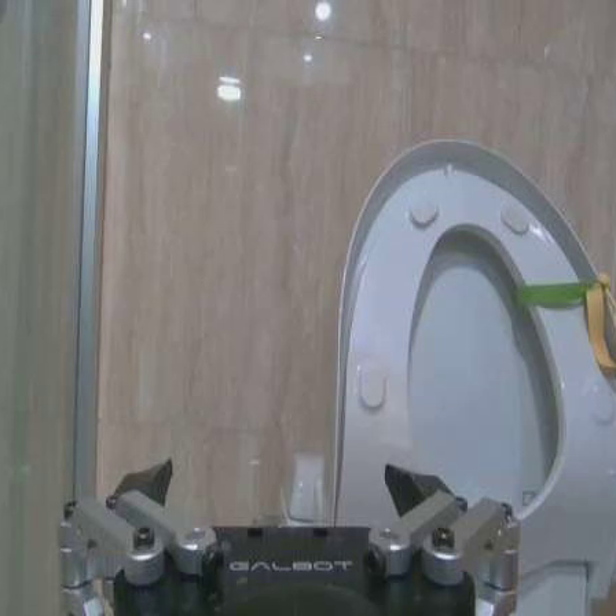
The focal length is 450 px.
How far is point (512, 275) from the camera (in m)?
0.624
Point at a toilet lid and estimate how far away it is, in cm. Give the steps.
Location: (470, 388)
Endpoints: (340, 334), (585, 330)
Apparent size = sqrt((585 - 340)^2 + (334 - 330)^2) = 245 px
Actual size ≈ 32.4 cm
Distance from the camera = focal length * actual size / apparent size = 450 * 32.4 / 245 = 59.5 cm
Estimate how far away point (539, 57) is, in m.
0.948
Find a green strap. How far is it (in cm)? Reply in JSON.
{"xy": [556, 296], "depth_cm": 59.0}
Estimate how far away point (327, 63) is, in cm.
90.9
